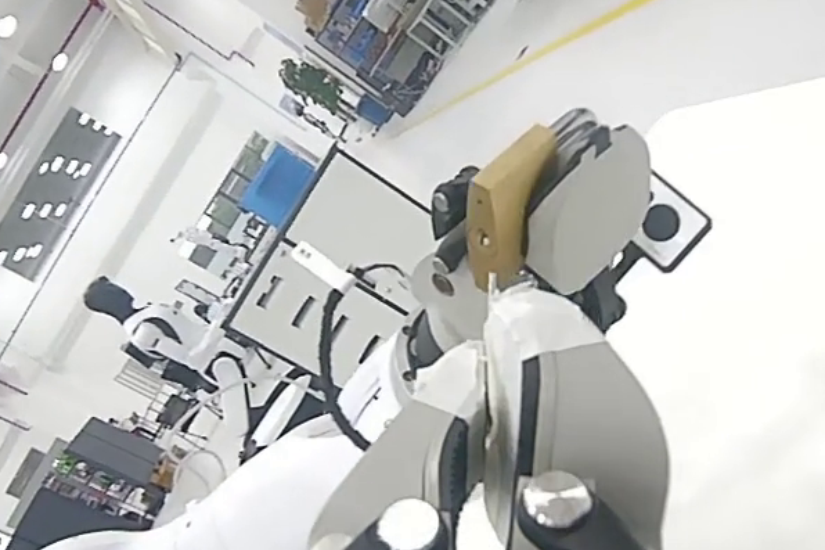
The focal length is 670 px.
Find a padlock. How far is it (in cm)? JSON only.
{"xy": [505, 202], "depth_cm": 19.9}
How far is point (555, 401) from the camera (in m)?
0.103
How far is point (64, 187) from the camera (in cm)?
598.0
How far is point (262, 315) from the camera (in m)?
2.291
